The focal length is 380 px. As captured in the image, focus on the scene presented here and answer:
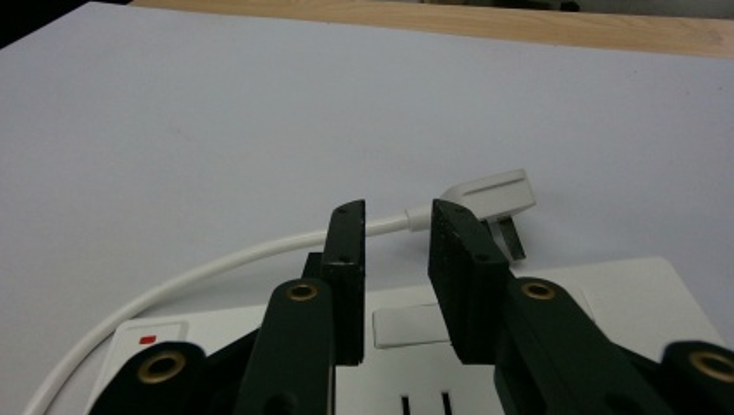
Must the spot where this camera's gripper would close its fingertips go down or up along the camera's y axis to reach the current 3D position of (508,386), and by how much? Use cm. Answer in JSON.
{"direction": "down", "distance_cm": 2.7}

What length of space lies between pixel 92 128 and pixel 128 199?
4.51 inches

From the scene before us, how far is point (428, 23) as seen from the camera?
1.196 ft

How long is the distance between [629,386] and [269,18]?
0.427 m

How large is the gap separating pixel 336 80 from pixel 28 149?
0.256 metres

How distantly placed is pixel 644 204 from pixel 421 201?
0.104 m

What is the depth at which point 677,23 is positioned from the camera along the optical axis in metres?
0.299

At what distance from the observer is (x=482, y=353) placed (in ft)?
0.256

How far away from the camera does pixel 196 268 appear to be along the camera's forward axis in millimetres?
173

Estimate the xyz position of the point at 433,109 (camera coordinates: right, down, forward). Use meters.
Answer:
(0.044, -0.064, 0.247)

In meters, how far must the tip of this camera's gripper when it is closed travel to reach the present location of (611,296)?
0.080

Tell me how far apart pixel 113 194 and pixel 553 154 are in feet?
0.893

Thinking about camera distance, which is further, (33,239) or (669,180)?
(33,239)

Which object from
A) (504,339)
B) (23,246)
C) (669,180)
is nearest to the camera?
(504,339)

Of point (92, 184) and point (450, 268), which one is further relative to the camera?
point (92, 184)

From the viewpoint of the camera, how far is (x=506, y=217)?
0.163 meters

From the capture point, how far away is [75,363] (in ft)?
0.550

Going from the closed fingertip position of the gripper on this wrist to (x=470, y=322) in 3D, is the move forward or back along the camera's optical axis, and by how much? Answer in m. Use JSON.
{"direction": "back", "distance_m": 0.035}

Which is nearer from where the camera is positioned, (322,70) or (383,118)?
(383,118)

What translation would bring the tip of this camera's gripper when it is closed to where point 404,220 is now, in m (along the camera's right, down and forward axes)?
(0.007, -0.001, 0.050)

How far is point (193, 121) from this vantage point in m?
0.287

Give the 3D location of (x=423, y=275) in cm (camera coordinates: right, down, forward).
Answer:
(2.6, 3.1, 17.0)

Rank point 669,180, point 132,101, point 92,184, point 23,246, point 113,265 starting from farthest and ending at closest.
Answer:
point 132,101 → point 92,184 → point 23,246 → point 113,265 → point 669,180

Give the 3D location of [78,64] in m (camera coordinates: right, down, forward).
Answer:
(-0.305, -0.151, 0.397)

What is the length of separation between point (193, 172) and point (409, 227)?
0.160 m

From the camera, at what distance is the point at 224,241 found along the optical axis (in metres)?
0.204

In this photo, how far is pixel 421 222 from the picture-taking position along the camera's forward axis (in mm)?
161
